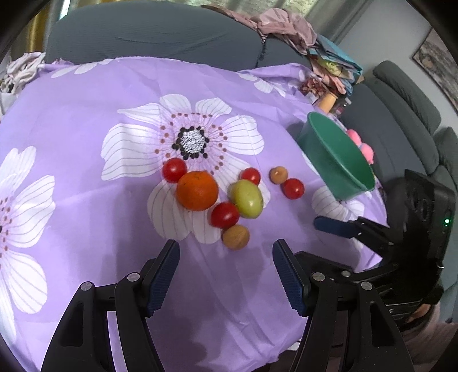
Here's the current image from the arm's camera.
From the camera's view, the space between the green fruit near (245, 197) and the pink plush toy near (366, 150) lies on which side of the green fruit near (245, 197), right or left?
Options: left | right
right

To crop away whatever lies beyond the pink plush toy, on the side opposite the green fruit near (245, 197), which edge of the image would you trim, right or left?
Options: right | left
right

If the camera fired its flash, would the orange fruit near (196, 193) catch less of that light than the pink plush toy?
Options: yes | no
no

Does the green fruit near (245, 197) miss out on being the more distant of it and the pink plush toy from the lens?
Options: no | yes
yes

